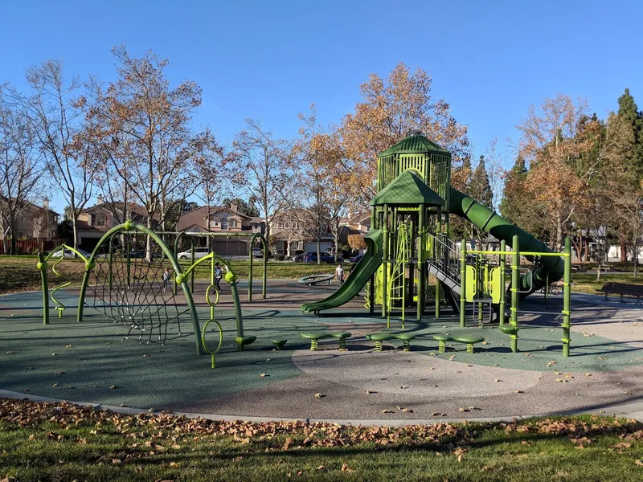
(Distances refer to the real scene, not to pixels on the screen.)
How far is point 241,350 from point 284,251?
64845 millimetres

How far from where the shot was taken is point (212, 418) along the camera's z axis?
243 inches

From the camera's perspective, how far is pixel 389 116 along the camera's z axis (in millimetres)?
28531

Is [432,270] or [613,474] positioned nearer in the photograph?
[613,474]

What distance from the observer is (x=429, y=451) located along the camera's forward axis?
16.5 ft

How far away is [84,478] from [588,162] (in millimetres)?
48229

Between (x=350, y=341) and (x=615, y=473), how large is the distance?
24.6ft

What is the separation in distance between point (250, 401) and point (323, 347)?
423 cm

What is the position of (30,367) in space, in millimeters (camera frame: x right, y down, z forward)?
(-4799, 2085, 8758)

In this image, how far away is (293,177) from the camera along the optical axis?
44.9m

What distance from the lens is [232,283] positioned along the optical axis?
9.35m

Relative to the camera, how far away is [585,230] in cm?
5612

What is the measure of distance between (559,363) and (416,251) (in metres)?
7.31

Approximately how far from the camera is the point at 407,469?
458 cm

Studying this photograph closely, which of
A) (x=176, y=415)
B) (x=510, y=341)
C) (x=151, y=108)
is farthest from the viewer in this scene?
(x=151, y=108)

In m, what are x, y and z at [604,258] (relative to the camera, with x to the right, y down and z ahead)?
(31.22, 1.91, 58.75)

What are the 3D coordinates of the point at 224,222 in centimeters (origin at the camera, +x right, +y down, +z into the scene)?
(-1347, -251, 7394)

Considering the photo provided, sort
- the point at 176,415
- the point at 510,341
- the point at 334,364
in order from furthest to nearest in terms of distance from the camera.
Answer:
the point at 510,341 > the point at 334,364 > the point at 176,415

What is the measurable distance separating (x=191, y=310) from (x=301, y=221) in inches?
1831

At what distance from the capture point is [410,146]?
1797 centimetres

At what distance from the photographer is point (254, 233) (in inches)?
744

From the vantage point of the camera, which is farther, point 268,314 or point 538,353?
point 268,314

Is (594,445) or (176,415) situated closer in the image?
(594,445)
